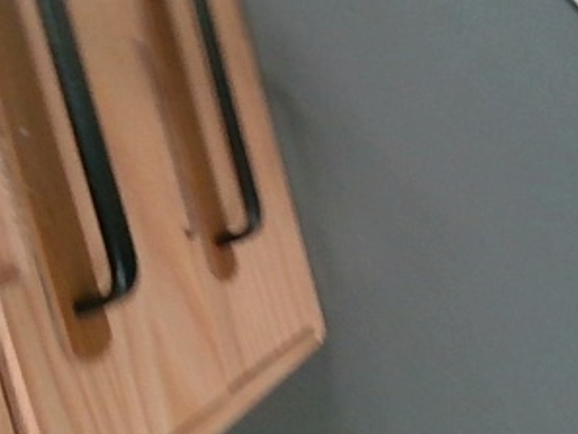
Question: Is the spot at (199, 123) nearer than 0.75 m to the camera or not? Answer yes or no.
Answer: yes

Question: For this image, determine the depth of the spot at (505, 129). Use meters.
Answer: 0.510 m

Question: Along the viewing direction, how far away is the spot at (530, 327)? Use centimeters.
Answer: 52.4 cm

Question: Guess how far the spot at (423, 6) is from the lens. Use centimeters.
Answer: 51.7 cm

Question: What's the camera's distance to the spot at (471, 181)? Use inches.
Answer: 20.6 in

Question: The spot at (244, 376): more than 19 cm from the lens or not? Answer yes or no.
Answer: yes

